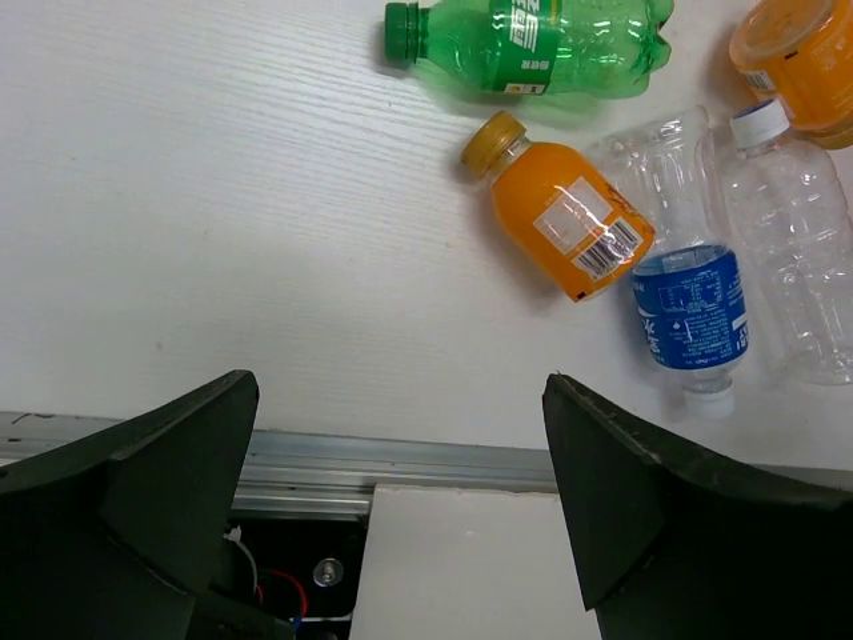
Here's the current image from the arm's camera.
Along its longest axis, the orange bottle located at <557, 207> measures 12 cm.
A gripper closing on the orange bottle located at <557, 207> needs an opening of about 6 cm.
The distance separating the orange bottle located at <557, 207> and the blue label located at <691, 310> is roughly 11 cm.
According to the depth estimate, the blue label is 33 cm from the camera.
